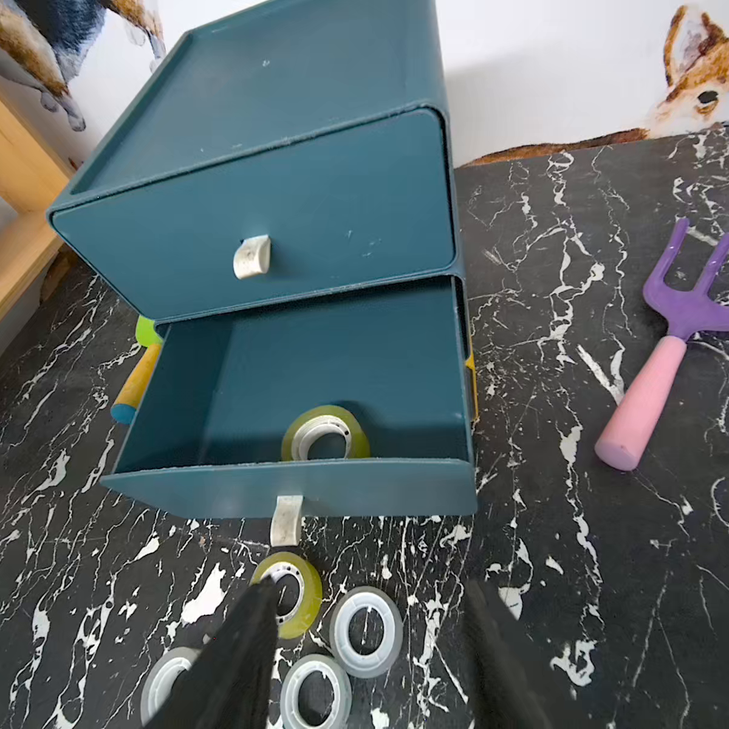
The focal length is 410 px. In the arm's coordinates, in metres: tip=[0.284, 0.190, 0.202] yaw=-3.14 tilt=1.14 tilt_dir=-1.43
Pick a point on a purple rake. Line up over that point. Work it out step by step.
Purple rake: at (688, 316)
Spot straight below the gripper: (463, 666)
Gap right in the image ~ 0.194 m
Gap up in the image ~ 0.202 m
Image right, in the arm's axes = (cos(yaw), sin(yaw)) = (cos(-3.14), sin(-3.14)) = (-1.000, -0.002)
Image up, in the arm's axes = (-sin(yaw), cos(yaw)) = (0.002, -1.000)
Move = gap right * image right + gap up * image up = 0.194 * (-1.000, -0.002) + 0.202 * (0.002, -1.000) = (-0.194, -0.202) m
Target = tip + move = (0.284, 0.190) + (-0.194, -0.202) = (0.090, -0.012) m
Distance to move = sqrt((-0.194)**2 + (-0.202)**2) = 0.280 m
Lined up before moving (within 0.02 m)? 0.280 >= 0.02, so no
